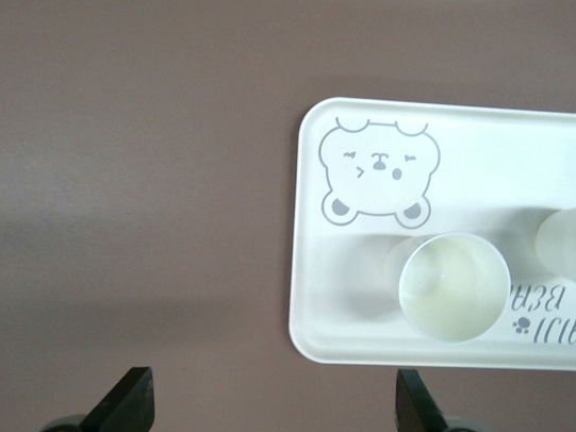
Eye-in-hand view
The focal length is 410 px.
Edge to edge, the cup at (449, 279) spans 3.2 inches.
